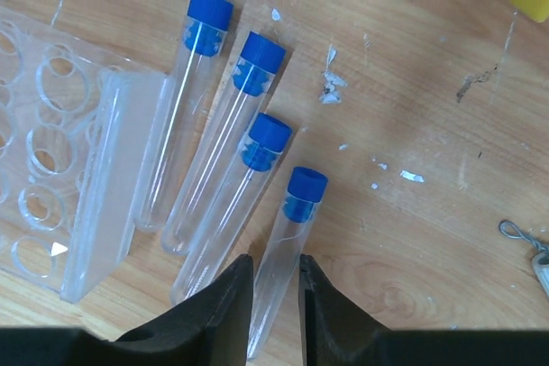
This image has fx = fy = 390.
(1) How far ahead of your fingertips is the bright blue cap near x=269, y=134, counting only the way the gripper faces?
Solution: About 2.0 cm
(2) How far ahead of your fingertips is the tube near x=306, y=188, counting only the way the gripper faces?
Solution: About 1.1 cm
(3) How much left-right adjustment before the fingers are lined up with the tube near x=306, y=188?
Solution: Right 1.1 cm
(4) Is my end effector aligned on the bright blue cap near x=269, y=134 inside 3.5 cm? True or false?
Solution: False
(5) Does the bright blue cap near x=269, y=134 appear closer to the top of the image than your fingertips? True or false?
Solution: True
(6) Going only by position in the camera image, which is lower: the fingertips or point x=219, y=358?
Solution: Point x=219, y=358
